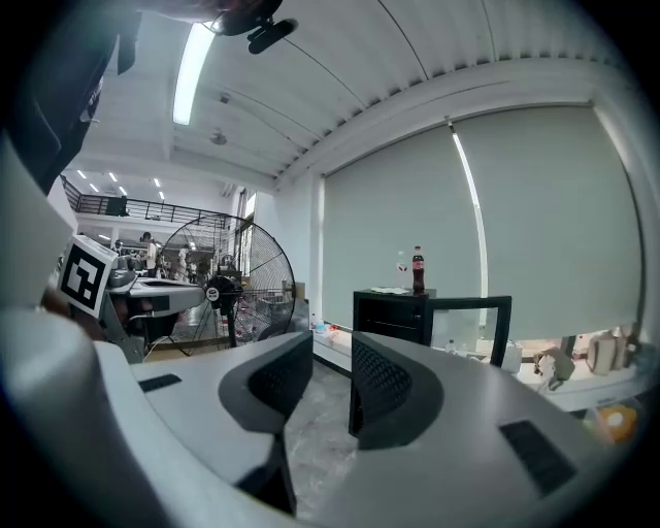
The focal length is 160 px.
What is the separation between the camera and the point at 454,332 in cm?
52.2

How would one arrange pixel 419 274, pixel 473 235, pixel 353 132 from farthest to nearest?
pixel 353 132, pixel 473 235, pixel 419 274

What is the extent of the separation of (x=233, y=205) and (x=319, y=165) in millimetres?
6337

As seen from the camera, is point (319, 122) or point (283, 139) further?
point (283, 139)

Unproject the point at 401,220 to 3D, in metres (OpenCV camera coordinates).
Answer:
(0.686, -0.396, 1.453)

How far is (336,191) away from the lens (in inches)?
84.02

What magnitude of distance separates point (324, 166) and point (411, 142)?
1.31 meters

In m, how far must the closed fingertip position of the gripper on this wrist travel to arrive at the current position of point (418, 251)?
0.88

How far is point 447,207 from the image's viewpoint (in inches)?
45.12

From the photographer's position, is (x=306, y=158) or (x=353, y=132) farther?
(x=306, y=158)

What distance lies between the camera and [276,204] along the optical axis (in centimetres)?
300.7

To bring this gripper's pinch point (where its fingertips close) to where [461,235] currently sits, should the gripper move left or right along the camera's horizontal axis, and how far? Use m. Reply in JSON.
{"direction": "right", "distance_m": 1.069}

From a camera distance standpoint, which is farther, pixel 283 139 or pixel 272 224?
pixel 272 224

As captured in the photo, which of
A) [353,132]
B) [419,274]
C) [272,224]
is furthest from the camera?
[272,224]

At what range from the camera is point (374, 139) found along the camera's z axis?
157.4 cm

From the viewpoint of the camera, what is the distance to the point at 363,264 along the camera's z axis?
5.725ft

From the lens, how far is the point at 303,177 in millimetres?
2399

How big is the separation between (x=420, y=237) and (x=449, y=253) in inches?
11.57

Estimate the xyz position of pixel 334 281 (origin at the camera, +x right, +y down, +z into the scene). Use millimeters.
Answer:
(22, 281, 2036)

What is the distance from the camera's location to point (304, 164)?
89.95 inches

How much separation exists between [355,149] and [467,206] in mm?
1514

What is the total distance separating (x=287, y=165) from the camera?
2.63 m

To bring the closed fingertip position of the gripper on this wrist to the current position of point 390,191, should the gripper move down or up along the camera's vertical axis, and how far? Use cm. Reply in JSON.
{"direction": "up", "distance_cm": 79.3}

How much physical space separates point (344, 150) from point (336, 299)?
2.02m

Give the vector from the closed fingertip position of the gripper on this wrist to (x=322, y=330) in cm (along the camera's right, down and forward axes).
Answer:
(-13.4, 88.0, 183.1)

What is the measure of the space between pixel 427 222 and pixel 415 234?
0.16 metres

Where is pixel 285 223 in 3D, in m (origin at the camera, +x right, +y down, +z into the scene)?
(-0.856, -0.655, 2.675)
